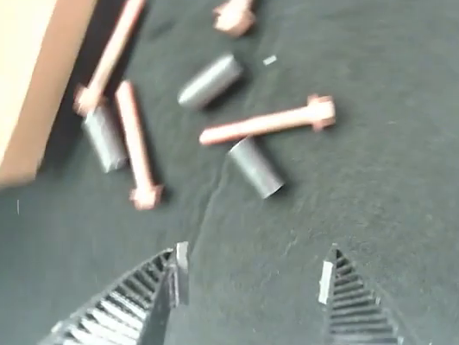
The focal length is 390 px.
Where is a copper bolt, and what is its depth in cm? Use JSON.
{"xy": [317, 114], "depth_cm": 20.3}
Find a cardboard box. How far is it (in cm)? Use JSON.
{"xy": [16, 29], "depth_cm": 22.6}
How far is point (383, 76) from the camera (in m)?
0.203
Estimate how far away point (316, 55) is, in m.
0.206
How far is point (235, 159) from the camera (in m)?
0.218
